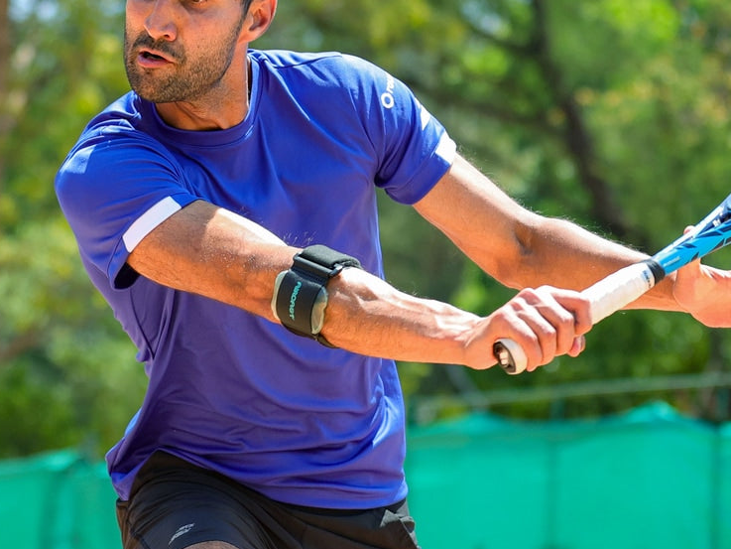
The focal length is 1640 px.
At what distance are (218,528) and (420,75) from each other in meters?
20.5

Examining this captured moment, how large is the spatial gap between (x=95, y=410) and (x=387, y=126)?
27.2 meters

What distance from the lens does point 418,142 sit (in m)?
4.03

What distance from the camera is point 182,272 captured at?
3.26 metres

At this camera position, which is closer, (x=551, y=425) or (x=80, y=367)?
(x=551, y=425)

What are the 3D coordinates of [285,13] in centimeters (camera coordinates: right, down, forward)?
(-100, -326, 2039)

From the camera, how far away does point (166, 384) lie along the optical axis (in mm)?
3706

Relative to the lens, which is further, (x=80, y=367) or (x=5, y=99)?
(x=80, y=367)

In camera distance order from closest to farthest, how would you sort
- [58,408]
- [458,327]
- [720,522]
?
[458,327] < [720,522] < [58,408]

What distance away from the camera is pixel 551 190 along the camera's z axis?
24.4 m

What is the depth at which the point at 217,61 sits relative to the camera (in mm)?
3586

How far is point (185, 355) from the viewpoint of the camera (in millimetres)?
3672

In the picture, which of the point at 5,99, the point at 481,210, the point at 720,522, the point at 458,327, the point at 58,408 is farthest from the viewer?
the point at 58,408

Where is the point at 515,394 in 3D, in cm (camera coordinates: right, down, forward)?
(99, 80, 1106)

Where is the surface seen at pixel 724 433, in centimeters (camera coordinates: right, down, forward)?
(182, 81, 854)

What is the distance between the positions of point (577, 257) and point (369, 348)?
919mm

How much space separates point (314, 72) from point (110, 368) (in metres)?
27.7

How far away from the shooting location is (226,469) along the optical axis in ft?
12.1

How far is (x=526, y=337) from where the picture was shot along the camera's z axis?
2899 millimetres

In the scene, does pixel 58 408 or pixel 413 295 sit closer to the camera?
pixel 413 295

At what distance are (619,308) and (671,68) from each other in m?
16.9

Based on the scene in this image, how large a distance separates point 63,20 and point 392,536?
1632 centimetres

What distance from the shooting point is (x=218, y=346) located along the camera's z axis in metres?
3.65
